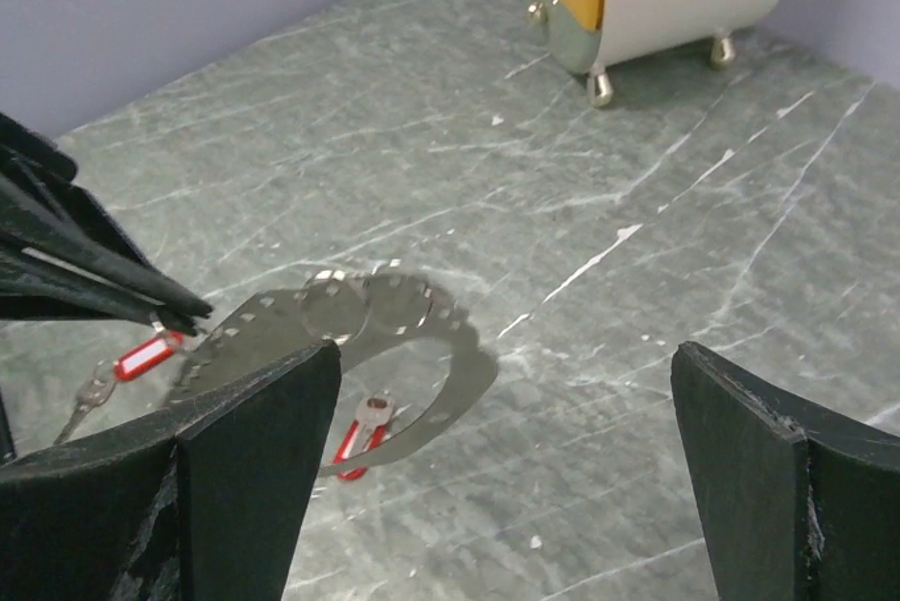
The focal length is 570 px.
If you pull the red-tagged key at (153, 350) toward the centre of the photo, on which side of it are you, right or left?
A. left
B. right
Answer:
B. right
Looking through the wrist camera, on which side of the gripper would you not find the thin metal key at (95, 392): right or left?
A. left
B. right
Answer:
B. right
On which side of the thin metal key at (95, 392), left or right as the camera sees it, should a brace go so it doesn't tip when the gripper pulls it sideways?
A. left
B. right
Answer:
B. right
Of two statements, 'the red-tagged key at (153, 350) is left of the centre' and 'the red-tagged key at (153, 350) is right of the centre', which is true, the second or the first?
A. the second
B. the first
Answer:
B. the first
